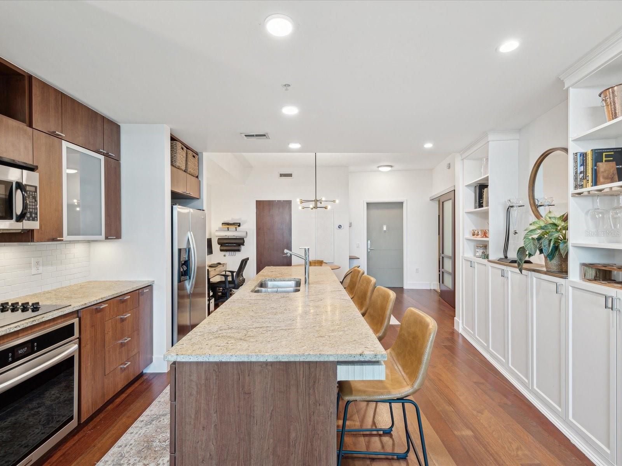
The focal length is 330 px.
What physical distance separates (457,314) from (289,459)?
3808 mm

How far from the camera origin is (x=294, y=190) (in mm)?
7059

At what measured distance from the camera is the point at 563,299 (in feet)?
7.21

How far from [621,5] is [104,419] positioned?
391 centimetres

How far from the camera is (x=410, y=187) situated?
24.4ft

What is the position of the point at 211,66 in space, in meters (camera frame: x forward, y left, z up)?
(2.10, 0.64, 1.07)

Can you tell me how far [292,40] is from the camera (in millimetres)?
1810

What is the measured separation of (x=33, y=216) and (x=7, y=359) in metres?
0.93

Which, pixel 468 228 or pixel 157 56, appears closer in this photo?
pixel 157 56

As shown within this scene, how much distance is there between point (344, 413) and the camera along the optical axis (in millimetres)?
1636

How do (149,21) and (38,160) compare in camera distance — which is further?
(38,160)

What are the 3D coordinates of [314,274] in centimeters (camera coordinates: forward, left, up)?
(370, -4, -47)

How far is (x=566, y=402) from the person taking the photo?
216 centimetres

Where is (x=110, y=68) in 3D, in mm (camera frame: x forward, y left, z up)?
(2133, 1297, 1067)

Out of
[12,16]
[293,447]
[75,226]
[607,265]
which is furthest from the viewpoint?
[75,226]

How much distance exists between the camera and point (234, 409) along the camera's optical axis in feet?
4.43

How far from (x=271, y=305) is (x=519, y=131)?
3.23 m

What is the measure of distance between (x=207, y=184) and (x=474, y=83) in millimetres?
5488

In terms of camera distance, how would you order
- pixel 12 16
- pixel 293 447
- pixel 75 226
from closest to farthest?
pixel 293 447, pixel 12 16, pixel 75 226

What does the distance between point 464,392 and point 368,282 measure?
47.2 inches

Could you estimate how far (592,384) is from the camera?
6.30ft

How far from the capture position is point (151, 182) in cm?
323

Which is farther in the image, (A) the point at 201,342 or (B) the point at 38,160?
(B) the point at 38,160
